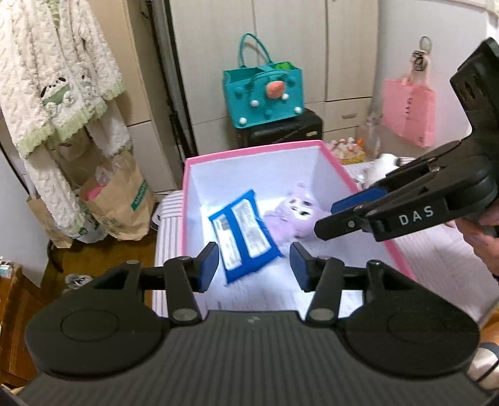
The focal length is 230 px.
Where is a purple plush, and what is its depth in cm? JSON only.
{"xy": [295, 216], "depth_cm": 32.7}
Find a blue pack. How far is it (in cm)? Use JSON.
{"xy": [246, 244], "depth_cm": 30.8}
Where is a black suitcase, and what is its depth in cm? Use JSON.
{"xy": [305, 126], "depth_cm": 91.5}
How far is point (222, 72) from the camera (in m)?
0.885
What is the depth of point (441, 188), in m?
0.085
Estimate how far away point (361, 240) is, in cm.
25.7
